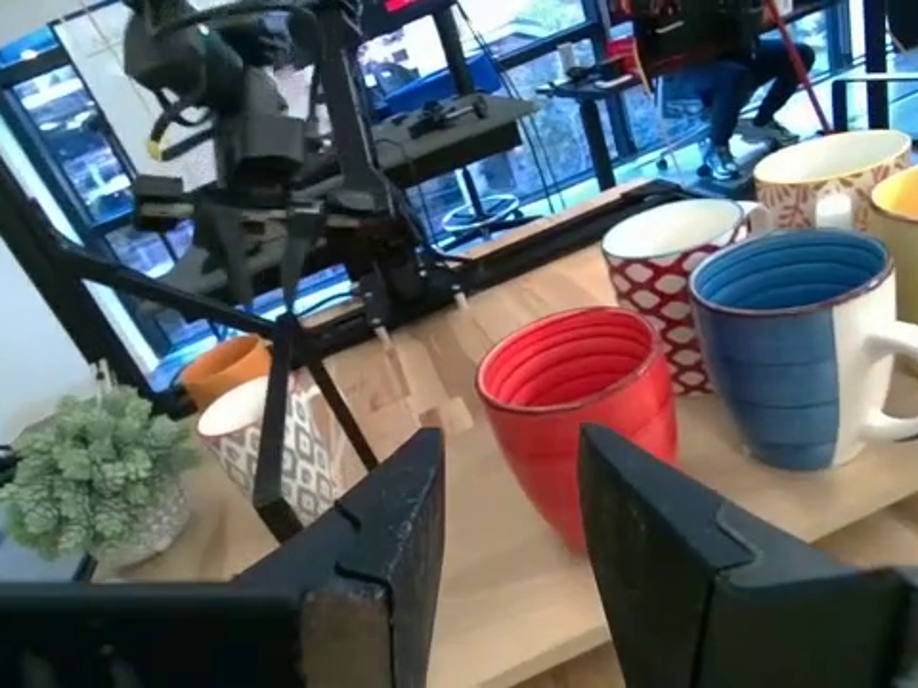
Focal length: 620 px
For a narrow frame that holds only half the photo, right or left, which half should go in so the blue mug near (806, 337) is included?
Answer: right
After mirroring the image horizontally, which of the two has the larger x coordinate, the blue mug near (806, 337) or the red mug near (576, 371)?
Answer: the red mug
